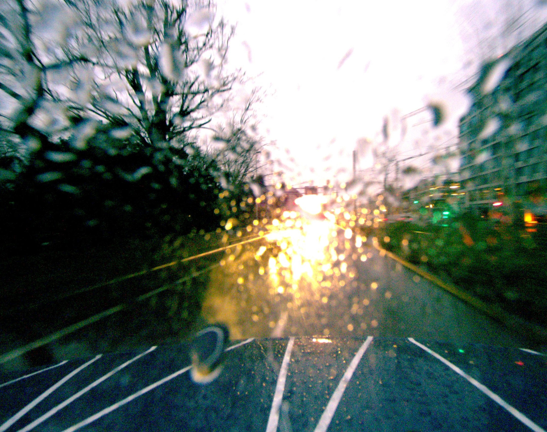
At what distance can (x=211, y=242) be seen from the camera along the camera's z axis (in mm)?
13906

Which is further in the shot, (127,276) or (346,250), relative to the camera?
(346,250)

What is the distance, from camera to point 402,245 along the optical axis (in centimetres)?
1017

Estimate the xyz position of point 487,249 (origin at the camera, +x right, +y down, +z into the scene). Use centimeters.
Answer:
(887, 139, 882)

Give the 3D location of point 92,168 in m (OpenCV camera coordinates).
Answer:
(-23.18, -6.05, 32.03)

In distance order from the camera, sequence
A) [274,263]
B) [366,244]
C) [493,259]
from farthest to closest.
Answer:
[366,244], [274,263], [493,259]

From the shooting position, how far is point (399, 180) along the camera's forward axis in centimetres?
1421

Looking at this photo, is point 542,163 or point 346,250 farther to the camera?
point 542,163

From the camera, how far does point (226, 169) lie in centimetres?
2332

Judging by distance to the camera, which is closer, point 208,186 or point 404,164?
point 404,164

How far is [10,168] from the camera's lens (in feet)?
21.3

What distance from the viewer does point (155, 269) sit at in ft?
27.8

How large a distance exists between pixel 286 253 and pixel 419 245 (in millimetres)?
6532

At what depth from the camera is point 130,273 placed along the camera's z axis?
786 centimetres

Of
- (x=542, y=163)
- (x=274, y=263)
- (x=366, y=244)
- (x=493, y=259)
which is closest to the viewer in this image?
(x=493, y=259)

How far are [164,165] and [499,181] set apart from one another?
64458 millimetres

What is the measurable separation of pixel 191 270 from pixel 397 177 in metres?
13.4

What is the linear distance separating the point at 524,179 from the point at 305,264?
2126 inches

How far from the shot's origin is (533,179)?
36.2 m

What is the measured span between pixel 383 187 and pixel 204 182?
13.7 m

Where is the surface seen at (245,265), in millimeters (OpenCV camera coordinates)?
(-1009, 1841, 8621)

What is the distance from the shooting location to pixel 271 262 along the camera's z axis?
1178cm

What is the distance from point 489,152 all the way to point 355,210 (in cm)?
4634
